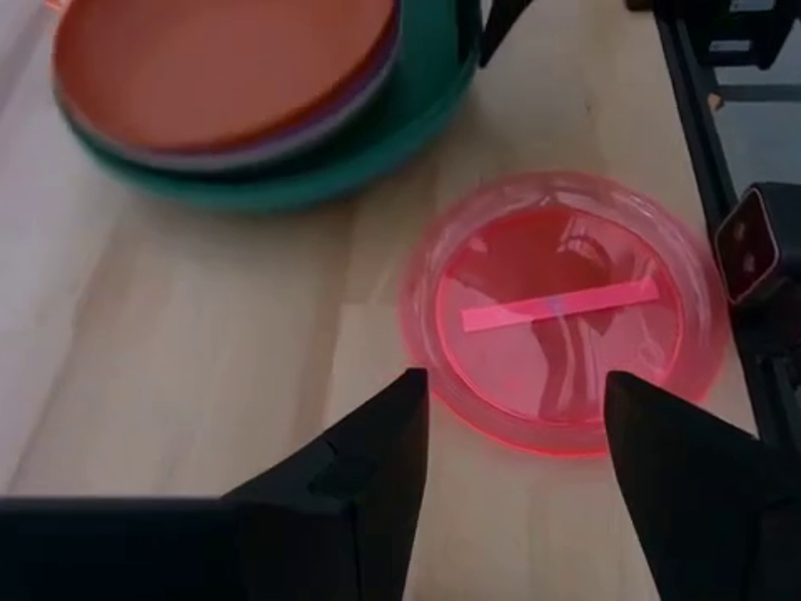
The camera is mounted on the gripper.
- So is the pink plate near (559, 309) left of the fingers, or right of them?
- right
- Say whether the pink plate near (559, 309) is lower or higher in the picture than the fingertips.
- higher
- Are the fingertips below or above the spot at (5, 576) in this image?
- above
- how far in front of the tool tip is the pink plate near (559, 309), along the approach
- about 16.0cm
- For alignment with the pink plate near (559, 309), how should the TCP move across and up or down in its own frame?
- right: 3.1cm, down: 3.9cm
